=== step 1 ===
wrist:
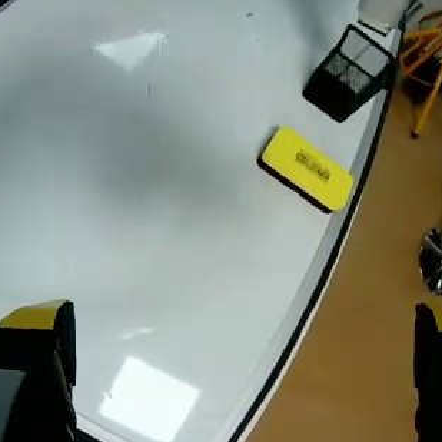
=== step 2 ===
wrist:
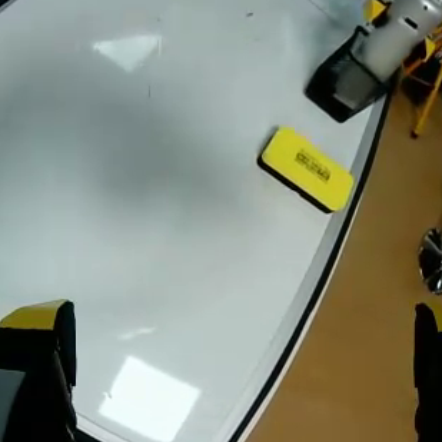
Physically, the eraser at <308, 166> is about 4.4 in in length.
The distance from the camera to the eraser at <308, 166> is 12.9 in.
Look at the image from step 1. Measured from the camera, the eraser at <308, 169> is 12.9 in away.
